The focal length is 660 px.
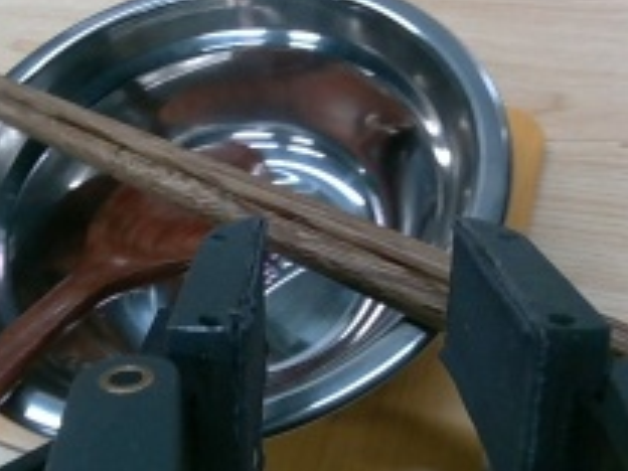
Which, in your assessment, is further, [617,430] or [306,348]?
[306,348]

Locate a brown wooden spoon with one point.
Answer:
(119, 255)

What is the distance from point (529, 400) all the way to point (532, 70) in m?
0.171

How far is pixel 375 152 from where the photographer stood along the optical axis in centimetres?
18.3

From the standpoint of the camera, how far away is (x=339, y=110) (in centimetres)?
18.8

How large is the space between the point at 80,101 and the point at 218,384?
137mm

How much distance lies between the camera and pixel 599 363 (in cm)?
7.3

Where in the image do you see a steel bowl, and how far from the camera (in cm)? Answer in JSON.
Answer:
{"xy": [390, 95], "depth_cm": 17.6}

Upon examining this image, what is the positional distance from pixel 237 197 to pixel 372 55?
63mm

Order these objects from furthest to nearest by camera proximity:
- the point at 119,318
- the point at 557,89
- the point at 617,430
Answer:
the point at 557,89
the point at 119,318
the point at 617,430

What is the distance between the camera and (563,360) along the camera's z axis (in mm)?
72

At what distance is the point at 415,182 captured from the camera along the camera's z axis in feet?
0.557

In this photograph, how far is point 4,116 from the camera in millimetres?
166

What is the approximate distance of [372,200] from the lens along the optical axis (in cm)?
18.4

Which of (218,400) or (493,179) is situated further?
(493,179)

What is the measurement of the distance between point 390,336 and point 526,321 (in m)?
0.034

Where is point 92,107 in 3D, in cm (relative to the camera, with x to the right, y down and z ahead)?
(-6.4, -3.7, 18.8)

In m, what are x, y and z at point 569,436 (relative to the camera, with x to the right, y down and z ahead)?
(0.029, 0.023, 0.074)

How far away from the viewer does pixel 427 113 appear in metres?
0.166
